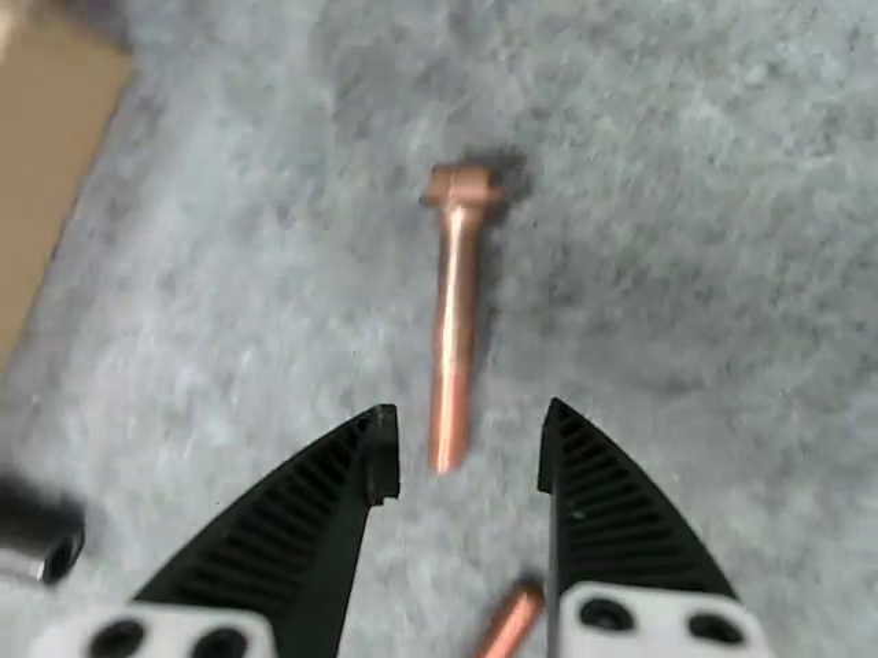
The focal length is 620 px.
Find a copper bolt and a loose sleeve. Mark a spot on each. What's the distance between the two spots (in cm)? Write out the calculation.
Copper bolt: pixel (454, 322), depth ≈ 15.7 cm
Loose sleeve: pixel (36, 542), depth ≈ 18.1 cm
Difference across the image ≈ 13.6 cm
Depth difference = 18.1 − 15.7 = 2.4 cm
Straight-line distance = √(difference across the image² + depth difference²) = √(13.6² + 2.4²) = 13.8 cm
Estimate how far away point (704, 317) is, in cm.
15.3
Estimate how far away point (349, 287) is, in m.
0.16
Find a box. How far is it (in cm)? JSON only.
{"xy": [39, 165], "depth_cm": 14.6}
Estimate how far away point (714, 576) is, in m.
0.08
